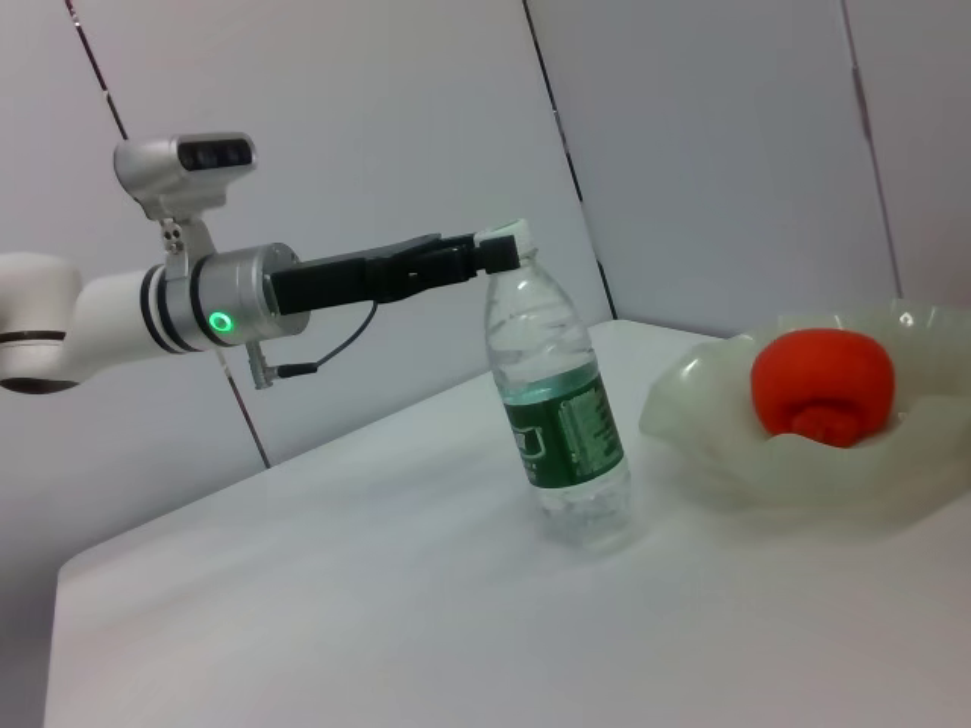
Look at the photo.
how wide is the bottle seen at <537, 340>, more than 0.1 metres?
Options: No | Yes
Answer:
No
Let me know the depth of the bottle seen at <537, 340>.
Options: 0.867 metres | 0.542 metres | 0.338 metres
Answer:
0.542 metres
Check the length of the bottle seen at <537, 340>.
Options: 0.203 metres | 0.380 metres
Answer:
0.203 metres
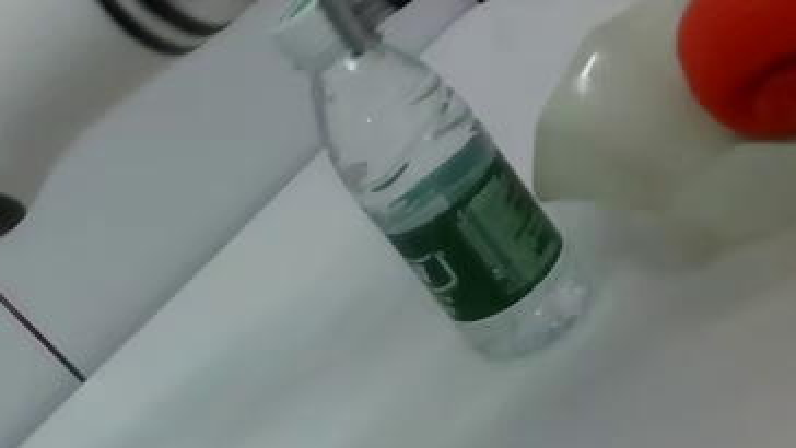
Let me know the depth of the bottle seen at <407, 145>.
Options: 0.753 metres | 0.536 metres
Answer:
0.536 metres
